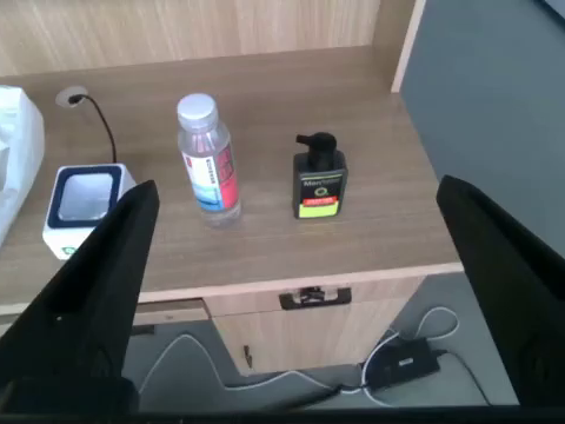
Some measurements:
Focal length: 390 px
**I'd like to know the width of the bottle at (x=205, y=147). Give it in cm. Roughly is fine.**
5 cm

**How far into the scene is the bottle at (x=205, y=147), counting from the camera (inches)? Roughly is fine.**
16 in

